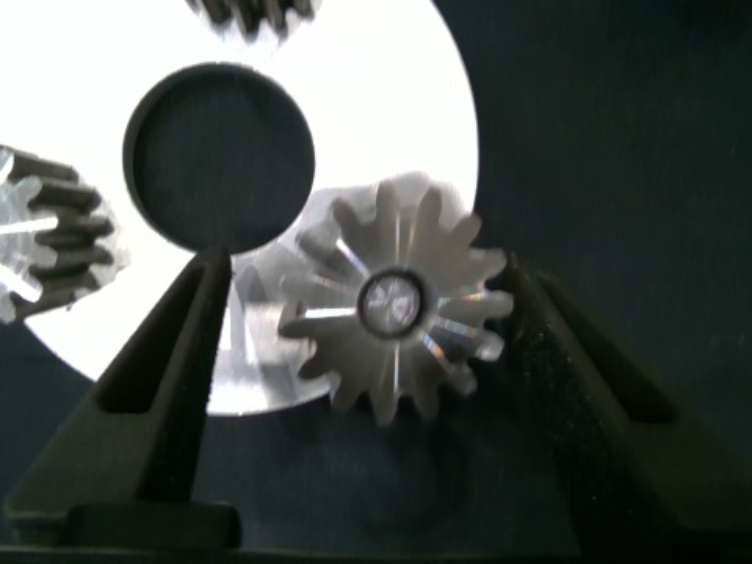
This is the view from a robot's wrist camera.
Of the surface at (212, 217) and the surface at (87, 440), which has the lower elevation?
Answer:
the surface at (212, 217)
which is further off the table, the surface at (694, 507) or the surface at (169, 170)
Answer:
the surface at (694, 507)
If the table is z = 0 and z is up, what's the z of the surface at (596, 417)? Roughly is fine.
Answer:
7 centimetres
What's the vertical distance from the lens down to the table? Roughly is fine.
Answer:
15 centimetres
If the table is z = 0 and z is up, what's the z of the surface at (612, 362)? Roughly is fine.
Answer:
6 centimetres
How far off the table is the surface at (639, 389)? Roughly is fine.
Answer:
7 centimetres
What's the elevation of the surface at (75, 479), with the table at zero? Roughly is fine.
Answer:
8 centimetres
